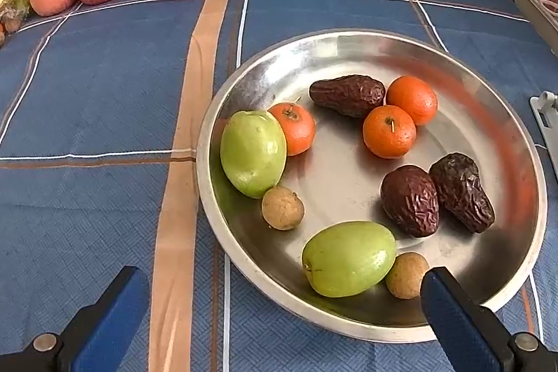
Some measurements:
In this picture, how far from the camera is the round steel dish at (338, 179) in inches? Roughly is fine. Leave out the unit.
9

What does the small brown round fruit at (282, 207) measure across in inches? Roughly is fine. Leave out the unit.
1

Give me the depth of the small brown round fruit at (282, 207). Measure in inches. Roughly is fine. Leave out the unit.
7

